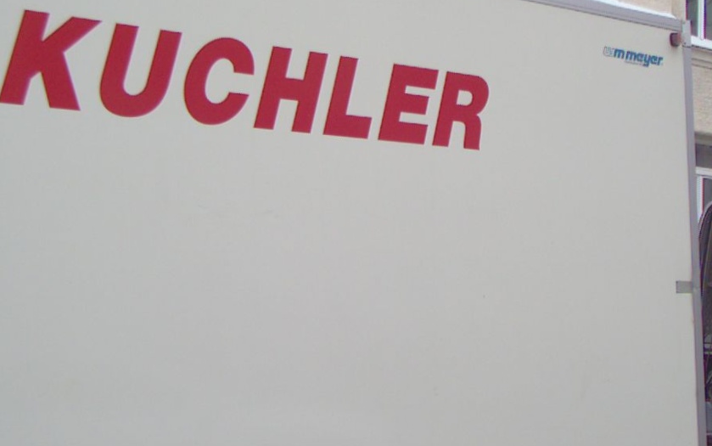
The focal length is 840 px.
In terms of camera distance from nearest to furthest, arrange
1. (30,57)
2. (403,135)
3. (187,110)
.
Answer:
(30,57), (187,110), (403,135)

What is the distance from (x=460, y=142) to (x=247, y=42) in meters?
1.00

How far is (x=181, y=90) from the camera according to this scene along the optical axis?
119 inches

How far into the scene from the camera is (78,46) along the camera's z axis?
288cm

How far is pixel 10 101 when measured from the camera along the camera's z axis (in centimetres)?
273

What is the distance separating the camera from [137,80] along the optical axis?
2.97 metres

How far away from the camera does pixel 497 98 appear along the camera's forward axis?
371 cm

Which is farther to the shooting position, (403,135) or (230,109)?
(403,135)

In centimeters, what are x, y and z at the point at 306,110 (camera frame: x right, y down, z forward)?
(-19, -41, 324)

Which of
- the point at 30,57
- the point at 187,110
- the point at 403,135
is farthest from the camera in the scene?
the point at 403,135

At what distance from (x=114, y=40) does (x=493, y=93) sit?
5.33ft

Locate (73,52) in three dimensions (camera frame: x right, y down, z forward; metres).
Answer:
(-0.96, -0.55, 2.87)

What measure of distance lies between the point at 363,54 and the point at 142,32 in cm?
89

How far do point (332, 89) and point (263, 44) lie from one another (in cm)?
32

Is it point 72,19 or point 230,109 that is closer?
point 72,19

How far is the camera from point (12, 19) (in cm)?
278

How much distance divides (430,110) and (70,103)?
1450mm

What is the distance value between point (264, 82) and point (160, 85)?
40 centimetres

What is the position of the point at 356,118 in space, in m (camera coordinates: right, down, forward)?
(0.00, -0.40, 3.38)

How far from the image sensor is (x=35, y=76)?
9.20 feet

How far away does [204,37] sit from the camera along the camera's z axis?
3.10m

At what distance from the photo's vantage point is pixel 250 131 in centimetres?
315
